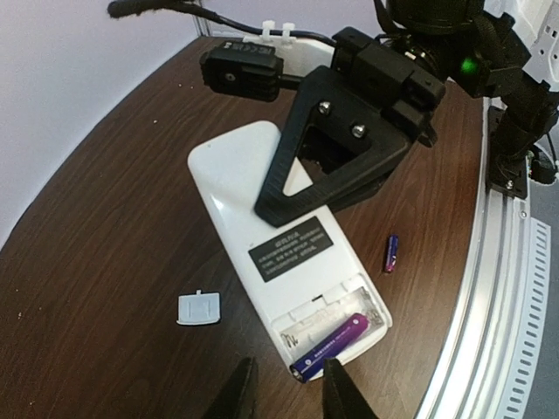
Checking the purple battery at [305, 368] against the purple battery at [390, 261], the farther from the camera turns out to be the purple battery at [390, 261].
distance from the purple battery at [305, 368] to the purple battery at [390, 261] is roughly 21.5 cm
